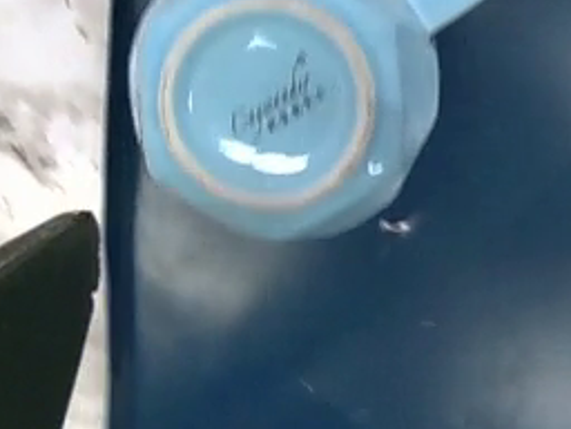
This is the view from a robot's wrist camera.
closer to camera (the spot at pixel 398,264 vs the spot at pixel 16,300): the spot at pixel 16,300
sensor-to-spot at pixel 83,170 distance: 32 centimetres
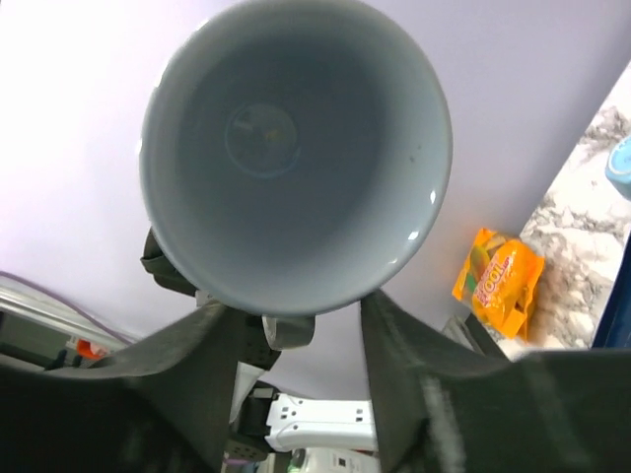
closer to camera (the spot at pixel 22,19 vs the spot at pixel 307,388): the spot at pixel 22,19
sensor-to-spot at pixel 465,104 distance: 63 centimetres
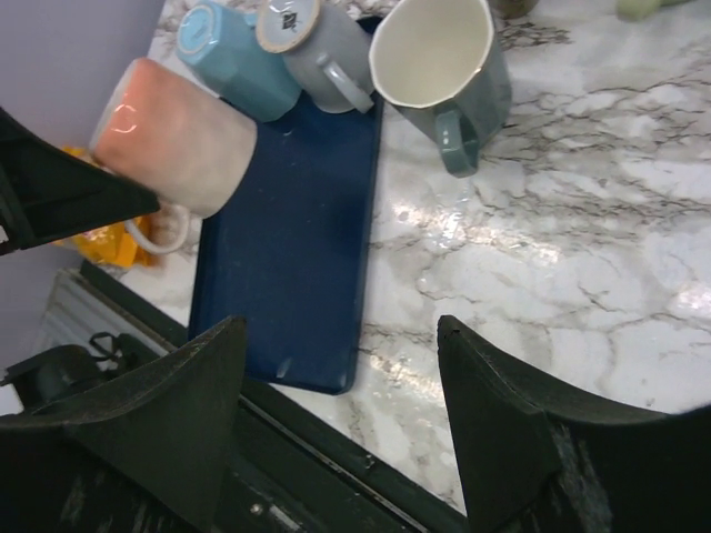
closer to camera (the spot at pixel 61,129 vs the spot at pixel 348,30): the spot at pixel 348,30
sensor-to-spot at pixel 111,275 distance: 60 centimetres
